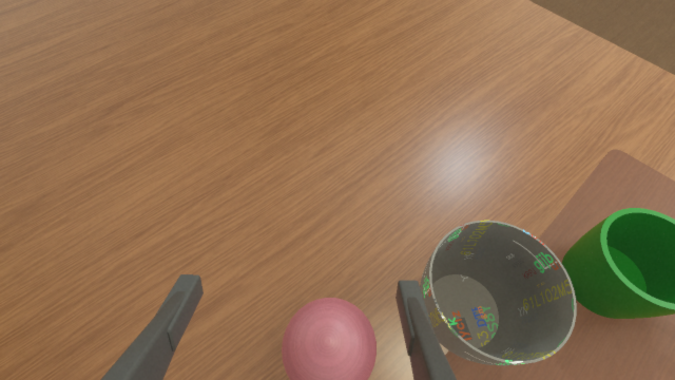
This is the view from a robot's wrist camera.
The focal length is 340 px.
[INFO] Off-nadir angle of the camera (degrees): 30 degrees
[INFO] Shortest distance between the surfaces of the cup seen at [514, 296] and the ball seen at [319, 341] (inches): 1.5in
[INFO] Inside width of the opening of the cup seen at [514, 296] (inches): 3.4in
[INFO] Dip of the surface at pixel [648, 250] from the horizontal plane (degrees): 84 degrees
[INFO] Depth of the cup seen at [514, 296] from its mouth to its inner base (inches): 3.2in
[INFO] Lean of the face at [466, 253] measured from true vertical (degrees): 12 degrees
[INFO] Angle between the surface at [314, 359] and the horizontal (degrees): 23 degrees
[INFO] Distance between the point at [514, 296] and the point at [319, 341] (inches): 6.3in
